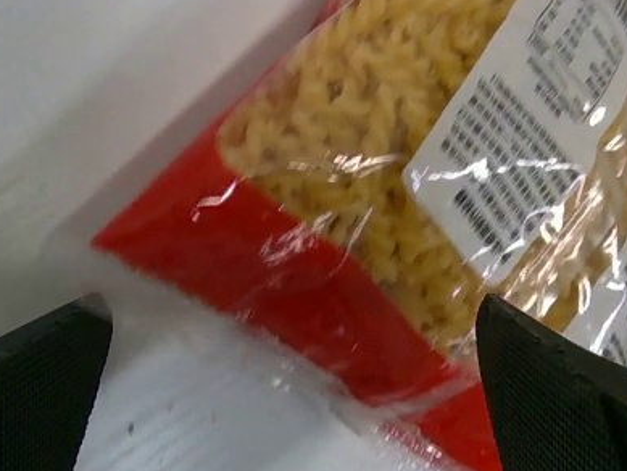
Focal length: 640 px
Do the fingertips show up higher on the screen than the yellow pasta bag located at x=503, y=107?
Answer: no
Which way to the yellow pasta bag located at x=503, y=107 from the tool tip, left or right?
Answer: right
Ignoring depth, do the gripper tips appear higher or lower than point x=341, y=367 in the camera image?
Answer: higher
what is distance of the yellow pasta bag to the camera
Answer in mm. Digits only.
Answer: 164
